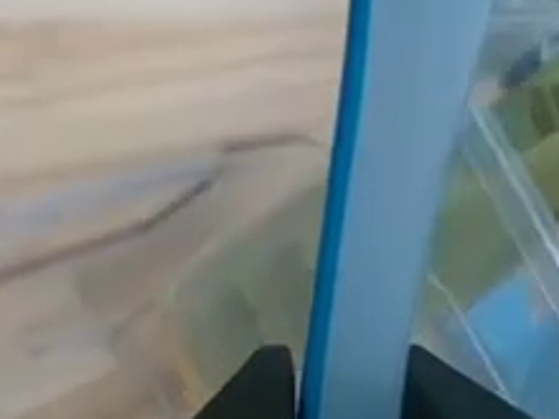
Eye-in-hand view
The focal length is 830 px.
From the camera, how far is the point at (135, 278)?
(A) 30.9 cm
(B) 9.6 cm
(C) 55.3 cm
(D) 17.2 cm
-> (A) 30.9 cm
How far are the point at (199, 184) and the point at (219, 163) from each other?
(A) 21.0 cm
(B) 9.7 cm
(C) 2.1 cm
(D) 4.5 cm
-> (C) 2.1 cm
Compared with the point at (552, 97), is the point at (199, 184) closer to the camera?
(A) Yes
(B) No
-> (B) No
